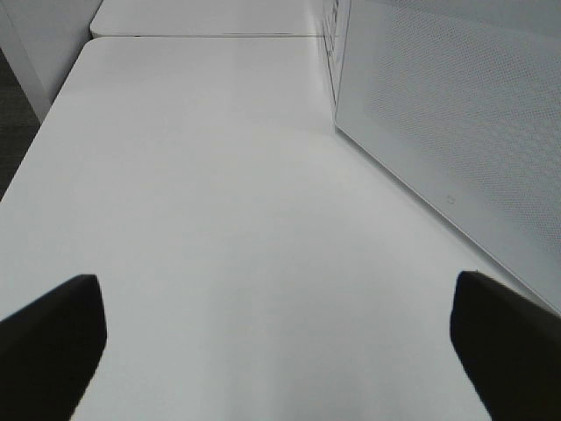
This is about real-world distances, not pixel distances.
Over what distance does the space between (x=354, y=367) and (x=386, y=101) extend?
25.0 centimetres

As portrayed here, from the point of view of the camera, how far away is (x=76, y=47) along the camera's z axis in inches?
26.08

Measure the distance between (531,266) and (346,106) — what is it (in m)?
0.24

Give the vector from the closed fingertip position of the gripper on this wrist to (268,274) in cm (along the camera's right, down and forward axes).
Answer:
(-0.9, 4.4, 27.1)

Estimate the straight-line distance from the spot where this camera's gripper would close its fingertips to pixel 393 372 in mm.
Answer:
254

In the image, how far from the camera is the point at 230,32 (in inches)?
27.40

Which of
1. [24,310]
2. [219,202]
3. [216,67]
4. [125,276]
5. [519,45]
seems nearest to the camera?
[24,310]

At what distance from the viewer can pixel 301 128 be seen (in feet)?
1.75

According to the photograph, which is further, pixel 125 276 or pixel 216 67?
pixel 216 67

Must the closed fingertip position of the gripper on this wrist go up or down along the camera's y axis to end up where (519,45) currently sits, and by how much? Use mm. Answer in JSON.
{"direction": "up", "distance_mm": 131}

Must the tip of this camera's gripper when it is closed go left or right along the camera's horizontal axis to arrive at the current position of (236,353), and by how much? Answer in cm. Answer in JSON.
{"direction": "left", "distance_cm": 3.3}

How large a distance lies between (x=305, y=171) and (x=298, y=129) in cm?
7.4

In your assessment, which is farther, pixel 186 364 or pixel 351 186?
pixel 351 186

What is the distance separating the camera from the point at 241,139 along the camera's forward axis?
521mm

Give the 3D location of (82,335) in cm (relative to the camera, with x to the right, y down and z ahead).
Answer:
(-4.8, 3.6, 10.8)

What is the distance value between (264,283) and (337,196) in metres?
0.13

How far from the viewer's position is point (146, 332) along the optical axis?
35.4 cm

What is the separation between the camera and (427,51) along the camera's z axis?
0.36 meters

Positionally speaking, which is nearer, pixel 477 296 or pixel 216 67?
pixel 477 296

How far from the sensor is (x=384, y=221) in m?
0.43

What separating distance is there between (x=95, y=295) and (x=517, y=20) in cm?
30.5

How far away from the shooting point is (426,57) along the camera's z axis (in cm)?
36.7

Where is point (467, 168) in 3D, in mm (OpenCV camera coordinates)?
(164, -20, 379)

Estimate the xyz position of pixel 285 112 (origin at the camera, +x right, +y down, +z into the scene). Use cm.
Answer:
(0.8, -10.1, 55.6)

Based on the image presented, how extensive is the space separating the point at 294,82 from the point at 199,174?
0.21 metres

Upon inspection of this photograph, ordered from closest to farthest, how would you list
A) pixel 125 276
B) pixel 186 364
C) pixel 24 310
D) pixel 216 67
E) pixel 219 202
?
pixel 24 310
pixel 186 364
pixel 125 276
pixel 219 202
pixel 216 67

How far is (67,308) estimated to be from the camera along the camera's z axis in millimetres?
101
